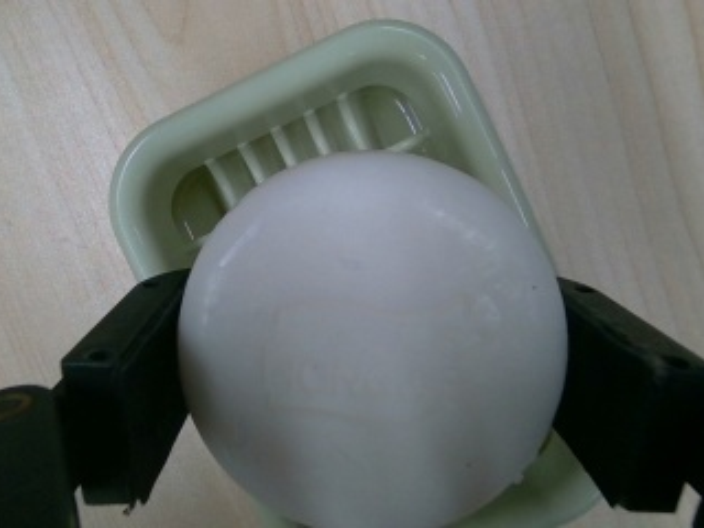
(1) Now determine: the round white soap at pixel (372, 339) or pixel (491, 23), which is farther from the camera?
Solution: It's pixel (491, 23).
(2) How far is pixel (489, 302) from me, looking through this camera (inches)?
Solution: It's roughly 2.7 inches from the lens.
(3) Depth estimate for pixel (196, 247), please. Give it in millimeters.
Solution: Roughly 114 millimeters.
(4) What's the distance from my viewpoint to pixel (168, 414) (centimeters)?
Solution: About 7.6 centimeters from the camera.
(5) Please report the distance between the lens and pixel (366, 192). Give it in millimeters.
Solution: It's roughly 68 millimeters from the lens.
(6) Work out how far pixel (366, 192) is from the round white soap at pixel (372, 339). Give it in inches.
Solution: It's about 0.8 inches.
